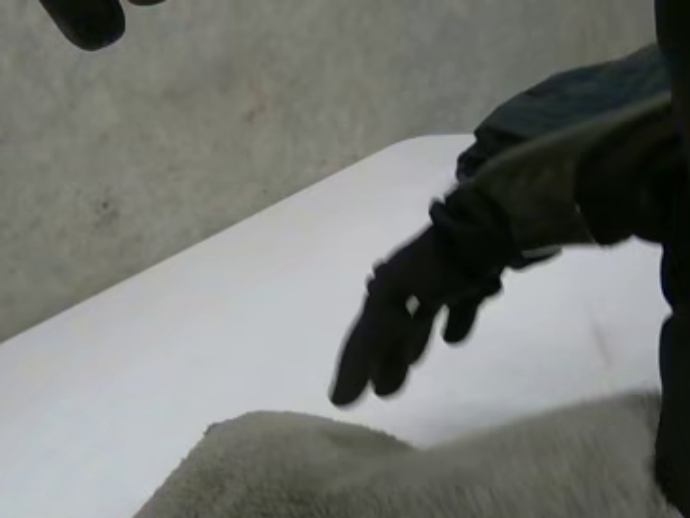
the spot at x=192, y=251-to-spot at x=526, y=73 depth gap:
40.6 centimetres
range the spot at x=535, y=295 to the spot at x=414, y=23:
59.9 centimetres
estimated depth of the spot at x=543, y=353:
40.7 centimetres
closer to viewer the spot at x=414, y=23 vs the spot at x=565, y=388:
The spot at x=565, y=388
